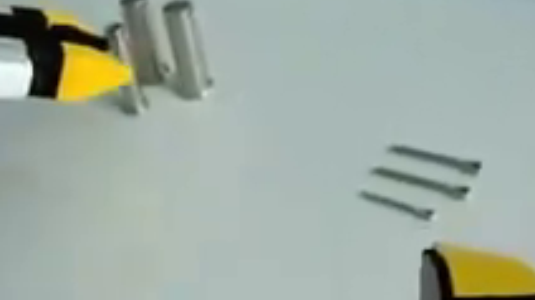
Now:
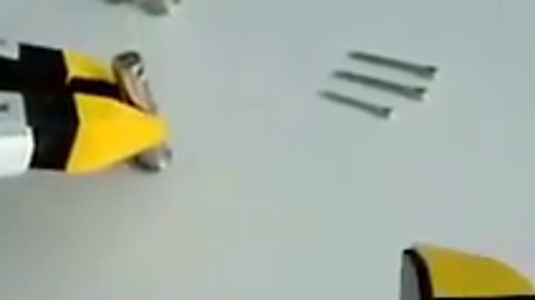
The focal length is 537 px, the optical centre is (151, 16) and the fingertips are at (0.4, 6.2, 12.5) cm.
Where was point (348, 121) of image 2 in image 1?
[389, 222]
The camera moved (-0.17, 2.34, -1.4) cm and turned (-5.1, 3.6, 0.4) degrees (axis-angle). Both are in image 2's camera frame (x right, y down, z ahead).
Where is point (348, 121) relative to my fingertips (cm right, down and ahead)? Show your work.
Same point in image 1: (389, 222)
Lens distortion: too large to triangulate
Depth: about 25.3 cm
Right of the camera: about 9.8 cm
Down from the camera: about 5.3 cm
From the fingertips = (right, down, depth) - fingertips = (9.8, 5.3, 25.3) - (0.4, 6.2, 12.5) = (9.4, -0.9, 12.8) cm
If I closed now, would that point be between the fingertips? no
